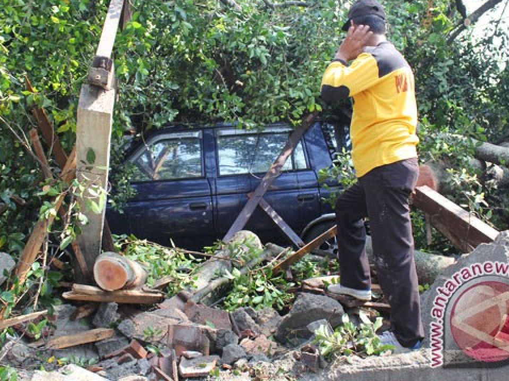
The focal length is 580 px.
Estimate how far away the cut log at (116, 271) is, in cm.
410.2
